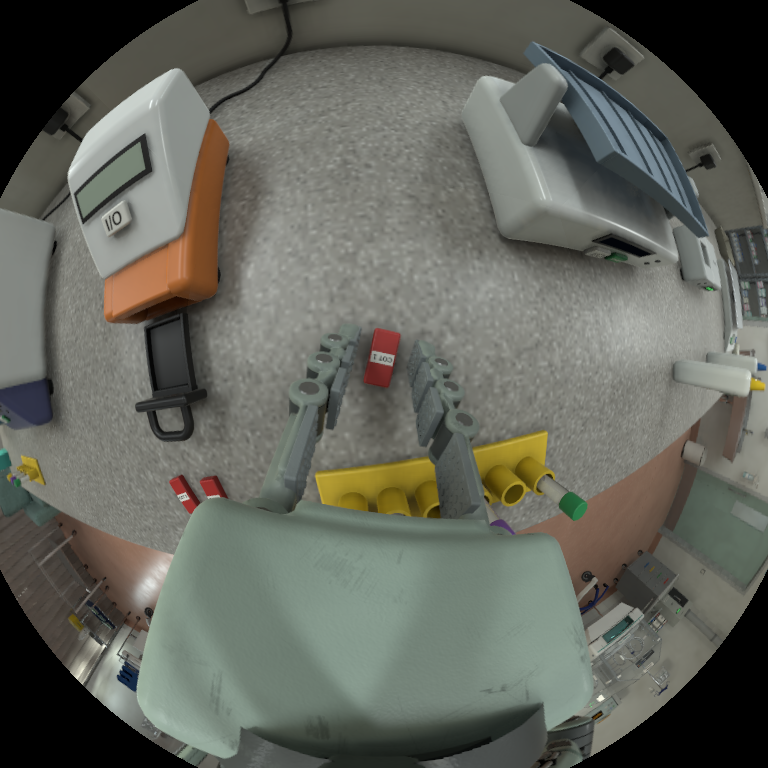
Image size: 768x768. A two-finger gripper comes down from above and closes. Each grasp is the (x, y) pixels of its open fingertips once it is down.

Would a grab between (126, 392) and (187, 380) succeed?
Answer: No

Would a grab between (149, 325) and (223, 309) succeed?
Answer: No

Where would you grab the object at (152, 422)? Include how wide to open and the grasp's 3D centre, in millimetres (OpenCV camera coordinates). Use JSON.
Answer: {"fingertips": [[146, 386], [219, 365]], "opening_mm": 86, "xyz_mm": [-160, -6, 155]}

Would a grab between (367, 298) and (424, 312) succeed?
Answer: No

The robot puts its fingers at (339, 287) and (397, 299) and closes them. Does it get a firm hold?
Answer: No

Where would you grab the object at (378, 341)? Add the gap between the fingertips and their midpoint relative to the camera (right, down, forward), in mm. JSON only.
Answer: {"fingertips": [[352, 351], [409, 363]], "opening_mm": 41, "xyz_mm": [-2, -18, 175]}

